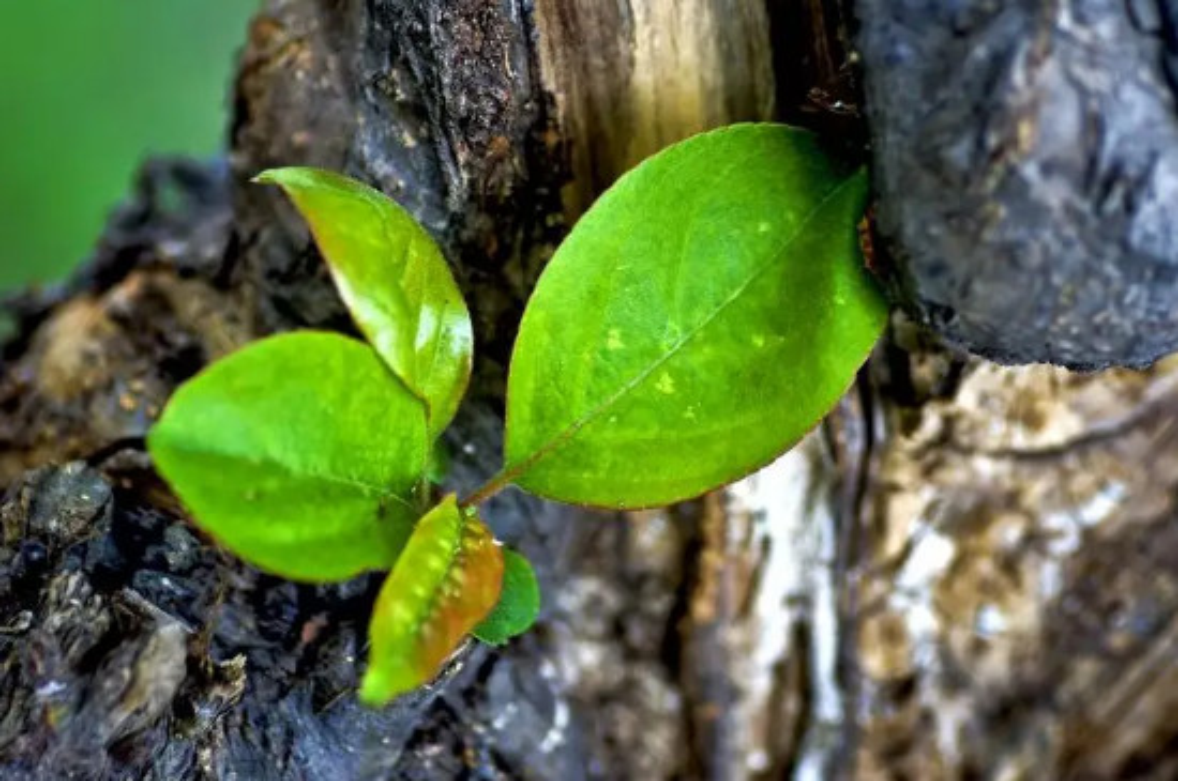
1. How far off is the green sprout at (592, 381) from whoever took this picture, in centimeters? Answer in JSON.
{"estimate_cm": 22}
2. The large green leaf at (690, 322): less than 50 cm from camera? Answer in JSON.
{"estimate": true}
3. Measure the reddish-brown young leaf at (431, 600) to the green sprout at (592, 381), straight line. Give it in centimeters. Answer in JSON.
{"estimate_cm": 3}
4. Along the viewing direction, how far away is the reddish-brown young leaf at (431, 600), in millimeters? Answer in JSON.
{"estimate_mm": 205}
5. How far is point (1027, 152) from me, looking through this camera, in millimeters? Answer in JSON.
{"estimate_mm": 198}
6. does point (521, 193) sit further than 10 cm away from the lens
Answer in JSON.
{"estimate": true}
